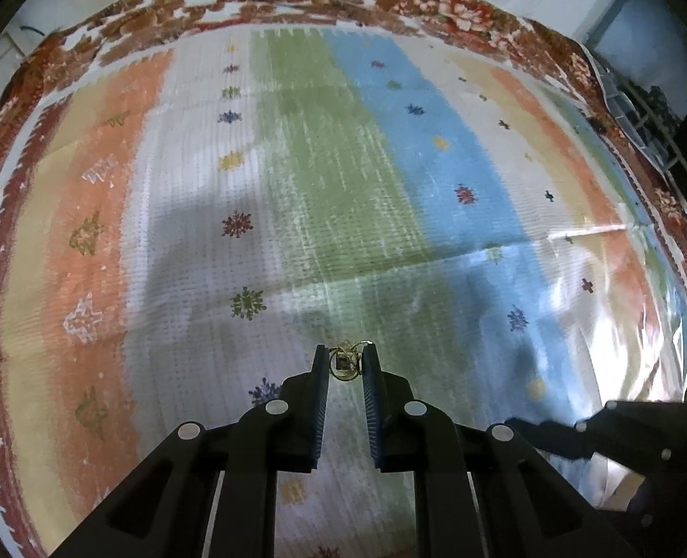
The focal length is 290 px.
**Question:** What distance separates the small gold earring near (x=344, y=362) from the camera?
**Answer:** 121 mm

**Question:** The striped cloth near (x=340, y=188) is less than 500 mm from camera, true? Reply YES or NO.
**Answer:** YES

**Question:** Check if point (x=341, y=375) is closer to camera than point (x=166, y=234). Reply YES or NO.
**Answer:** YES

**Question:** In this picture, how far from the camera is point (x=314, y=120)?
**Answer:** 231 mm

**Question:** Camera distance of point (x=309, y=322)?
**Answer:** 169 mm

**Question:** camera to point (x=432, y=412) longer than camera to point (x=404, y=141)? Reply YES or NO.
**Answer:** NO

